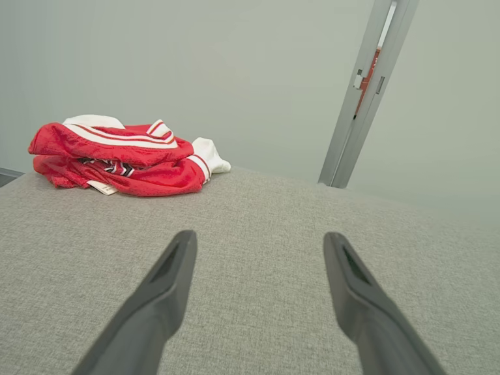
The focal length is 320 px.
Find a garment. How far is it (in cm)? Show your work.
Pixel: (86, 149)
Edges: (28, 147), (229, 165)
Size in the image = √((229 - 28)² + (165 - 147)²) = 202 px
Real size ≈ 22.8 cm
Distance = focal length × real size / size in the image = 320 × 22.8 / 202 = 36.1 cm
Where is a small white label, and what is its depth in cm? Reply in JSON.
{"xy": [101, 186], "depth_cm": 34.5}
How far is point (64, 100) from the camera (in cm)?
76.6
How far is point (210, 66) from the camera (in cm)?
68.5
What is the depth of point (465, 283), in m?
0.306
